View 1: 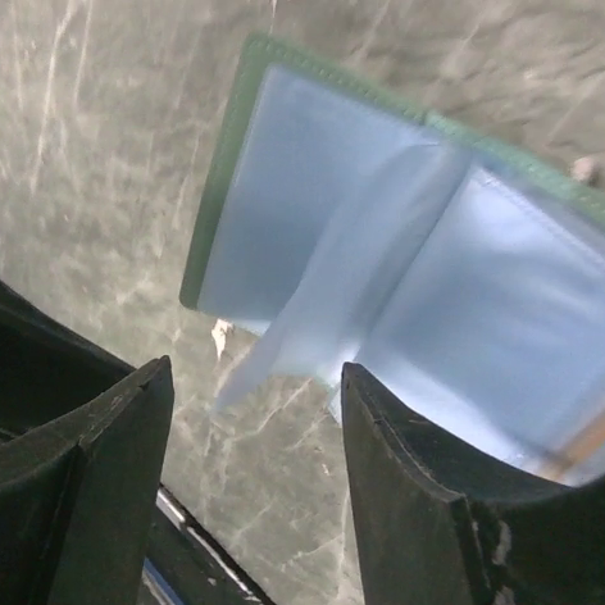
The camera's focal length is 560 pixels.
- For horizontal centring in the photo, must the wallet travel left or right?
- left
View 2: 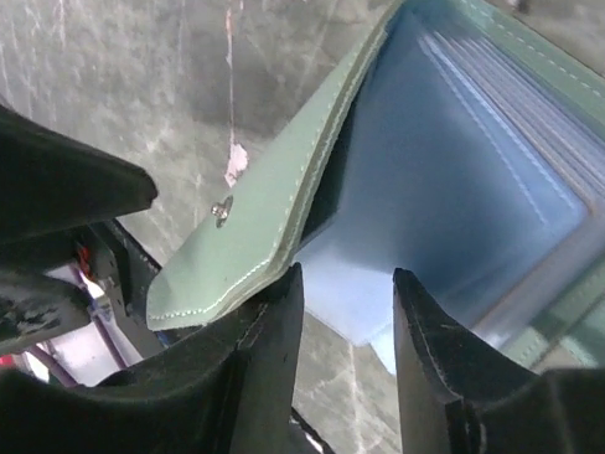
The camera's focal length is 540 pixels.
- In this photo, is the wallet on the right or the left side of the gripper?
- right
